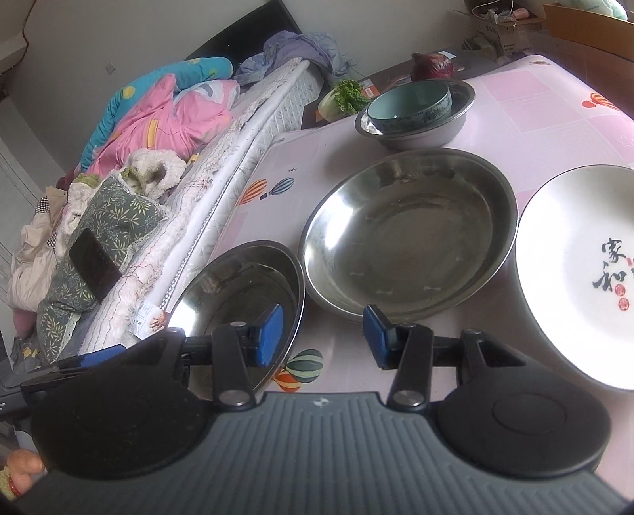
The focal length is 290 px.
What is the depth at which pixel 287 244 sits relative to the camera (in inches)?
14.05

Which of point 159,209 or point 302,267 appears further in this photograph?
point 159,209

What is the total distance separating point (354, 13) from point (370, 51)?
27.3 centimetres

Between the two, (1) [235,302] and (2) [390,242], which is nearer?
(2) [390,242]

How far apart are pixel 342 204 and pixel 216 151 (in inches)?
19.17

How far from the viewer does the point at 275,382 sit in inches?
9.15

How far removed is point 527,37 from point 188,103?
5.360ft

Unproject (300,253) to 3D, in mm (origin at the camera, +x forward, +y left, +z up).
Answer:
(273, 19, -11)

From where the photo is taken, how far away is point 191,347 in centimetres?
8.3

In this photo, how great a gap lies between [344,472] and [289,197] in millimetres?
411

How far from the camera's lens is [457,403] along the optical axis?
0.167ft

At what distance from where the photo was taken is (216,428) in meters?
0.045

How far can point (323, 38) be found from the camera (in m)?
1.355

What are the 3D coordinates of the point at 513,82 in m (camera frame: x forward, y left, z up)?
(0.355, -0.313, 0.258)

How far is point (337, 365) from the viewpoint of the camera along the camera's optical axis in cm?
21.9

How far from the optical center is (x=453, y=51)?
692 mm

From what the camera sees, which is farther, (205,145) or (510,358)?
(205,145)

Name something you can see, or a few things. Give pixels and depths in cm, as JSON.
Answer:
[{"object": "white plate", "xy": [575, 273], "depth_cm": 15.3}, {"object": "wide steel basin", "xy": [408, 234], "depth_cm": 27.1}, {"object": "teal ceramic bowl", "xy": [408, 104], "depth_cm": 37.7}, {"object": "table", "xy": [527, 115], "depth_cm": 29.5}, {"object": "purple cabbage", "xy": [432, 67], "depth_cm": 50.3}, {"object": "small steel bowl", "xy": [432, 127], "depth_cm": 29.0}]
